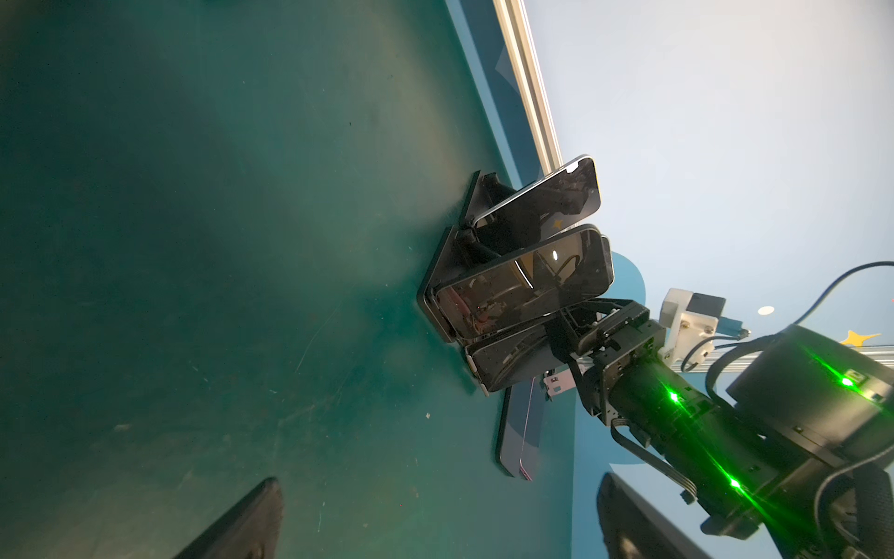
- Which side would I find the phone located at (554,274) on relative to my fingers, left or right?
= right
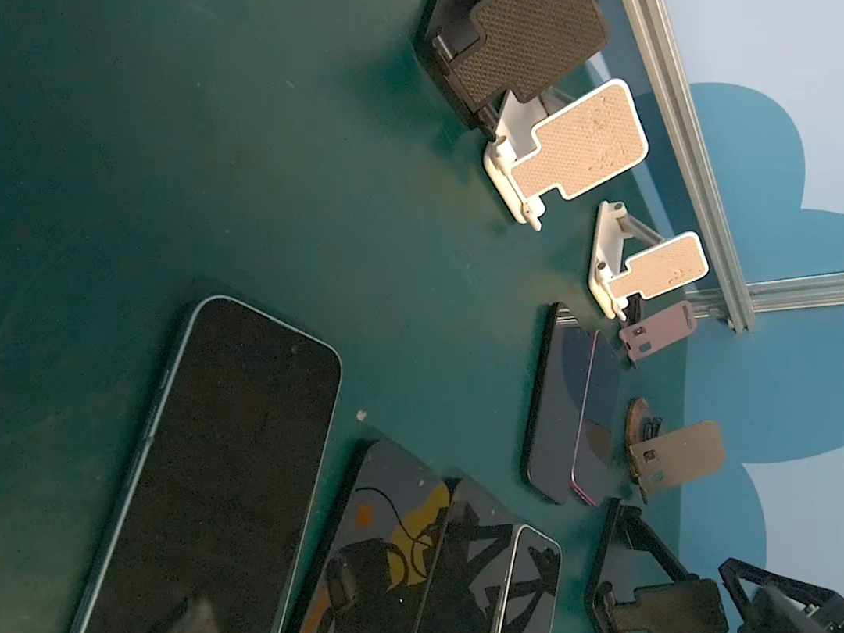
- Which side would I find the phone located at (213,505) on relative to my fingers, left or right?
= left
